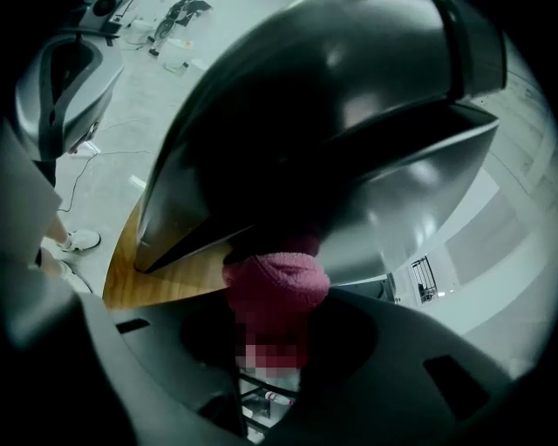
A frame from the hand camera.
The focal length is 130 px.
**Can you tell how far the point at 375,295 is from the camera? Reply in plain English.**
The depth is 826 millimetres.

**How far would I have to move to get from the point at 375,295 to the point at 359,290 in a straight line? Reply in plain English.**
It comes to 139 millimetres.

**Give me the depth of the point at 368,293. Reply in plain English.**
Looks like 877 millimetres.

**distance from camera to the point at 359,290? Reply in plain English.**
Maybe 936 millimetres.

